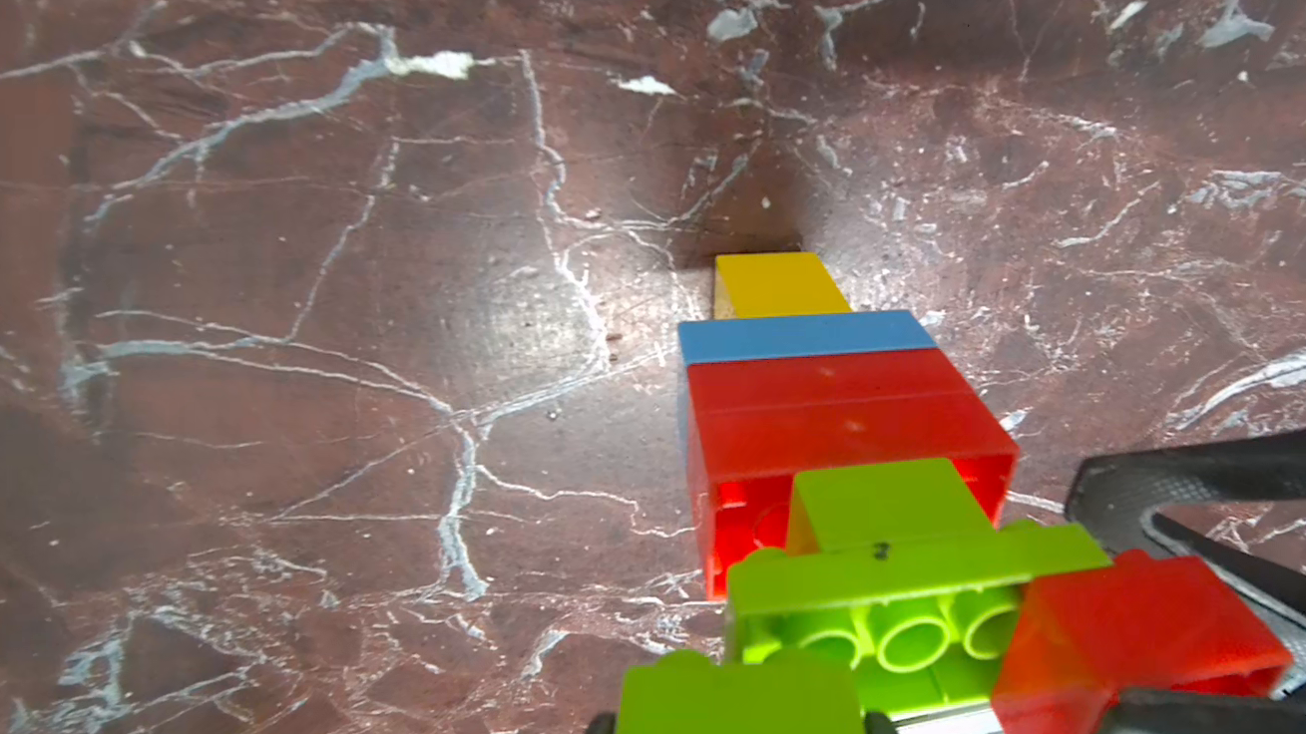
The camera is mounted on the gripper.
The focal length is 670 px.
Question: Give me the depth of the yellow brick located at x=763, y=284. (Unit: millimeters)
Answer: About 193 mm

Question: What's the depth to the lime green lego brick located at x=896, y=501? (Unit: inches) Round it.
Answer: About 5 in

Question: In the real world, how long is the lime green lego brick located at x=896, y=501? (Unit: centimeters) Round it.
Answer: About 3 cm

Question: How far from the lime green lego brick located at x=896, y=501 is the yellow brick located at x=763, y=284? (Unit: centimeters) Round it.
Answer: About 9 cm

